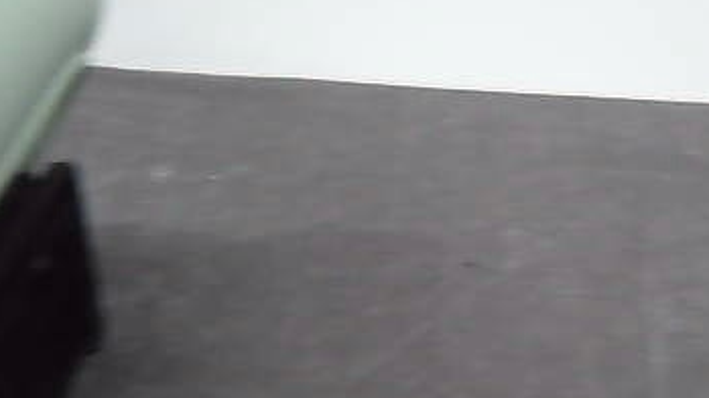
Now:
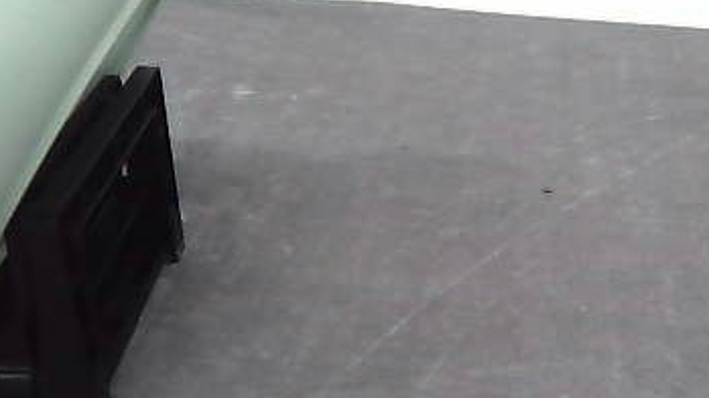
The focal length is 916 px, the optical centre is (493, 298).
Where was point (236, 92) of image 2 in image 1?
[157, 174]
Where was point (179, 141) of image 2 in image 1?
[99, 226]
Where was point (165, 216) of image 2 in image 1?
[82, 309]
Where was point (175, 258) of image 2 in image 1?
[95, 350]
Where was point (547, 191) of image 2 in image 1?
[469, 265]
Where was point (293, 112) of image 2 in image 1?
[216, 192]
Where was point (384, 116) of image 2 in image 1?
[308, 194]
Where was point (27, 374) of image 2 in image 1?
out of view
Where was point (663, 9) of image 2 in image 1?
[577, 81]
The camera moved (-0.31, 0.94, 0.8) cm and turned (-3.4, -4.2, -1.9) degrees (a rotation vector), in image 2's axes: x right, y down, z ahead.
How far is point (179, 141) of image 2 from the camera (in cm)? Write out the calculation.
Same point in image 1: (99, 226)
Lens distortion: small
With the camera's turn undone = (99, 226) rotated by (3.4, 4.2, 1.9) degrees = (177, 162)
Shift in y = 162 − 141 = 21 px
Pixels from centre = 162 − 298 = -136 px
Depth = (focal length × move down − pixels from centre × move ahead) / shift = (916 × 0.94 − (-136) × 0.8) / 21 = (861.04 − (-108.8)) / 21 = 969.84 / 21 = 46.2 cm
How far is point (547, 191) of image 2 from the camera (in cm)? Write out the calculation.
Same point in image 1: (469, 265)
Lens distortion: small
With the camera's turn undone = (469, 265) rotated by (3.4, 4.2, 1.9) degrees = (538, 211)
Shift in y = 211 − 191 = 20 px
Pixels from centre = 211 − 298 = -87 px
Depth = (focal length × move down − pixels from centre × move ahead) / shift = (916 × 0.94 − (-87) × 0.8) / 20 = (861.04 − (-69.6)) / 20 = 930.64 / 20 = 46.5 cm
